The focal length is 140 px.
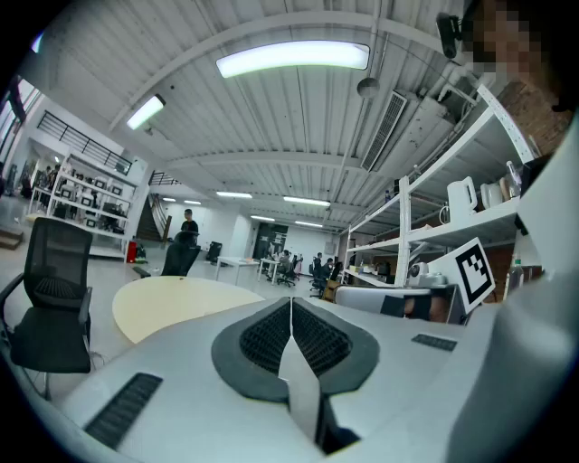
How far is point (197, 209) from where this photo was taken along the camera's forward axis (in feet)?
17.543

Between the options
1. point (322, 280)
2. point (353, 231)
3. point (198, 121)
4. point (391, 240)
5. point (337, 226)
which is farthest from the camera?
point (337, 226)

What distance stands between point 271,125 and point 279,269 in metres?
4.021

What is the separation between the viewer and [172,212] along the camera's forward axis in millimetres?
5106

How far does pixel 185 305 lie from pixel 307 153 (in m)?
2.617

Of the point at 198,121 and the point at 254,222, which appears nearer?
the point at 198,121

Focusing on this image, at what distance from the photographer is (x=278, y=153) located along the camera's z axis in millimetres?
2359

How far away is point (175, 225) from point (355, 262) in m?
7.011

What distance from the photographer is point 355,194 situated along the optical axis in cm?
344.8

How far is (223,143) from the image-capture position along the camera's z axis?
231.8 cm

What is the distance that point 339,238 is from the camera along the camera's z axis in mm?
4947

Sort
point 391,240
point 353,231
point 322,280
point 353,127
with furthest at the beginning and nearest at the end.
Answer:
point 322,280, point 353,231, point 353,127, point 391,240

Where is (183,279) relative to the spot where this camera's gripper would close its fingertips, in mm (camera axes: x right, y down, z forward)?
(-916, 367, 828)

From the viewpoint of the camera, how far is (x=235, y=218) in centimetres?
524.1

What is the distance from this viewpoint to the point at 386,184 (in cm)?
258.5

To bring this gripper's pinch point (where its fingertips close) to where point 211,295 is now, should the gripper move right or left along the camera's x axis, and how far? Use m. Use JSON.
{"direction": "left", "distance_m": 0.596}

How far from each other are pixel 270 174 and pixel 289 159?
1143 mm

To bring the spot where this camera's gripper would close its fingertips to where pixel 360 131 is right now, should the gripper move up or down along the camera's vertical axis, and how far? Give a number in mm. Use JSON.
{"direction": "up", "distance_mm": 1506}

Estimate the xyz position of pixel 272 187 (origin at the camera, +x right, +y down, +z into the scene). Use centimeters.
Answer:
(-56.0, -127.5, 399.2)

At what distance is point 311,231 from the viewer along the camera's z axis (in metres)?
5.031

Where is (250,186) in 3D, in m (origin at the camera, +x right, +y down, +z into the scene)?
(-1.313, -1.380, 4.155)

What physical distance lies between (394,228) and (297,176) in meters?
2.401

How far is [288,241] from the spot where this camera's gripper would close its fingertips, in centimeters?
497.4

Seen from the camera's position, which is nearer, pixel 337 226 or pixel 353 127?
pixel 353 127

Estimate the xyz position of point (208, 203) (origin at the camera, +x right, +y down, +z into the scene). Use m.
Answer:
(-3.617, -1.181, 5.401)

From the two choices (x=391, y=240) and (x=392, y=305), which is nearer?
(x=392, y=305)

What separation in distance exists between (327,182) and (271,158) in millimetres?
1525
